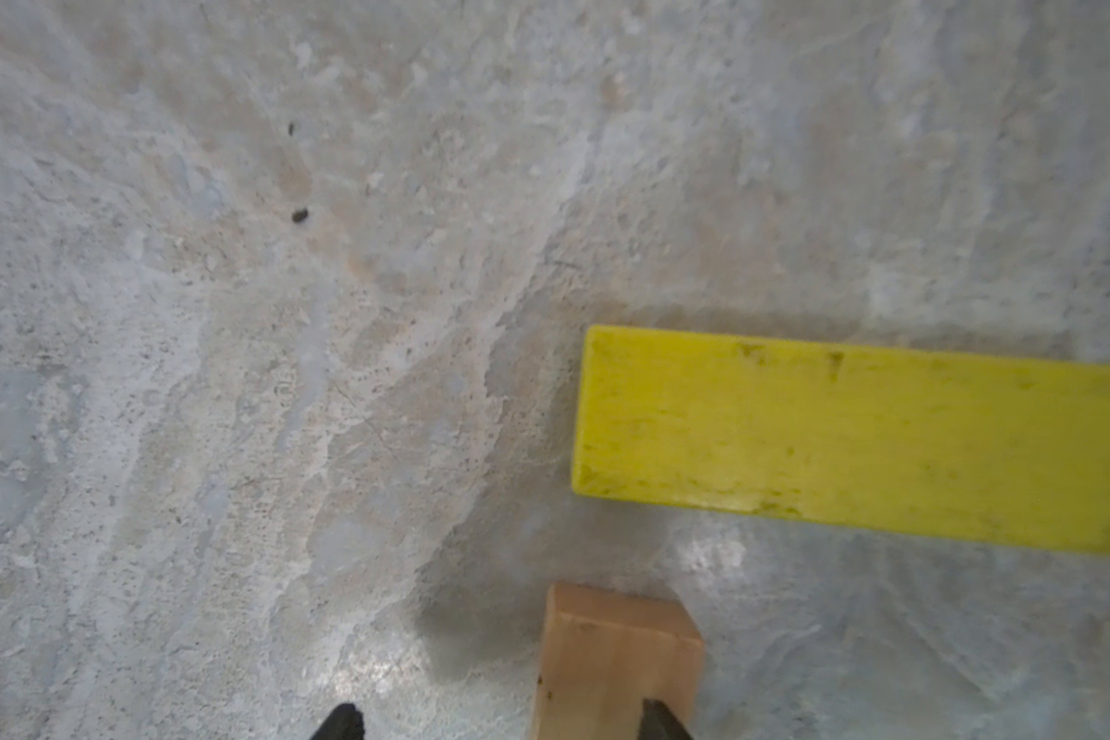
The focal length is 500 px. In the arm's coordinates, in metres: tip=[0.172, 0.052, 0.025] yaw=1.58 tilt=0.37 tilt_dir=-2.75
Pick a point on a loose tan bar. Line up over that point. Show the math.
Loose tan bar: pixel (603, 660)
Spot straight below the gripper: (509, 661)
Error right in the image ≈ 0.020 m
Error up in the image ≈ 0.011 m
Image right, in the arm's axes = (cos(yaw), sin(yaw)) = (cos(1.58), sin(1.58)) = (-0.009, 1.000)
Image up, in the arm's axes = (-sin(yaw), cos(yaw)) = (-1.000, -0.009)
Move = error right × image right + error up × image up = 0.020 × (-0.009, 1.000) + 0.011 × (-1.000, -0.009) = (-0.011, 0.020) m
Target = tip + move = (0.172, 0.052) + (-0.011, 0.020) = (0.161, 0.072) m
Length of the move = √((-0.011)² + 0.020²) = 0.023 m
Lined up to begin with (within 0.02 m)? 0.023 ≥ 0.02, so no
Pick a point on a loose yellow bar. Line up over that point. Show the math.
Loose yellow bar: pixel (871, 434)
Spot straight below the gripper: (509, 661)
Error right in the image ≈ 0.063 m
Error up in the image ≈ 0.052 m
Image right, in the arm's axes = (cos(yaw), sin(yaw)) = (cos(1.58), sin(1.58)) = (-0.009, 1.000)
Image up, in the arm's axes = (-sin(yaw), cos(yaw)) = (-1.000, -0.009)
Move = error right × image right + error up × image up = 0.063 × (-0.009, 1.000) + 0.052 × (-1.000, -0.009) = (-0.053, 0.063) m
Target = tip + move = (0.172, 0.052) + (-0.053, 0.063) = (0.119, 0.115) m
Length of the move = √((-0.053)² + 0.063²) = 0.082 m
Lined up to begin with (within 0.02 m)? 0.082 ≥ 0.02, so no
